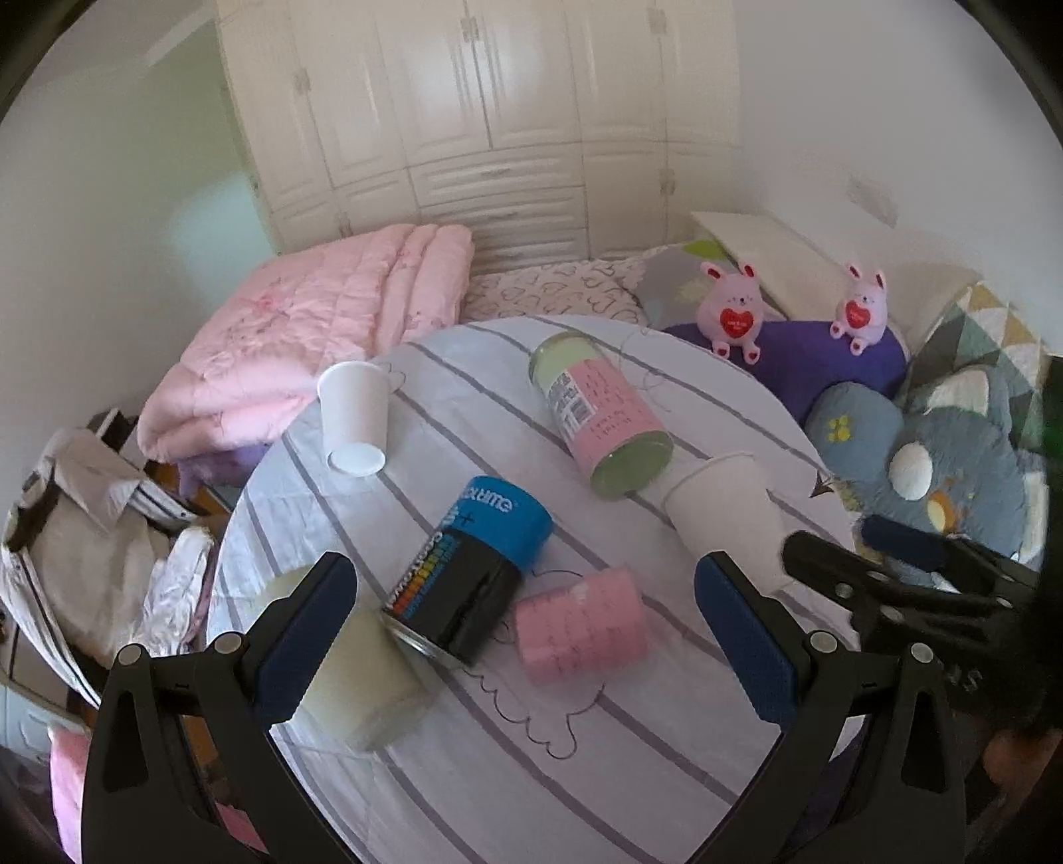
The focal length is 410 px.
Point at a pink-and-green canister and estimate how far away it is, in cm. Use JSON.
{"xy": [601, 418], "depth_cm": 27.1}
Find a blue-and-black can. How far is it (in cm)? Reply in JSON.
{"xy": [472, 565], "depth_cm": 21.4}
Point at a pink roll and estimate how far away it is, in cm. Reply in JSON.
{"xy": [585, 625], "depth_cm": 18.6}
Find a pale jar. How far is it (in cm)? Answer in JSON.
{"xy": [351, 672], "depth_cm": 17.4}
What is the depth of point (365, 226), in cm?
171.3
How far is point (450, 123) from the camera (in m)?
1.38
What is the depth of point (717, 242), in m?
1.19
